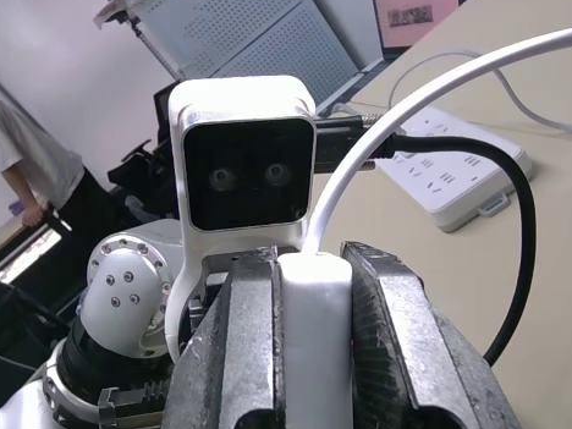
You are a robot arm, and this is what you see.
<question>Depth of point (127, 276) from the viewer? I need it in cm.</question>
<answer>25.1 centimeters</answer>
<question>Depth of point (205, 170) from the viewer? I need it in cm.</question>
<answer>14.8 centimeters</answer>
<question>Depth of point (447, 179) from the viewer? I need it in cm.</question>
<answer>43.2 centimeters</answer>
<question>Depth of point (323, 395) from the viewer? I need it in cm.</question>
<answer>8.1 centimeters</answer>
<question>Depth of point (463, 205) from the viewer? I need it in cm.</question>
<answer>40.4 centimeters</answer>
<question>Depth of point (265, 345) from the viewer? I need it in cm.</question>
<answer>6.5 centimeters</answer>
<question>Estimate the distance between the camera and point (281, 136). I need it in cm.</question>
<answer>14.8 centimeters</answer>
<question>Roughly how far is point (463, 205) from point (281, 136) in the actual scene? I need it in cm.</question>
<answer>29.5 centimeters</answer>
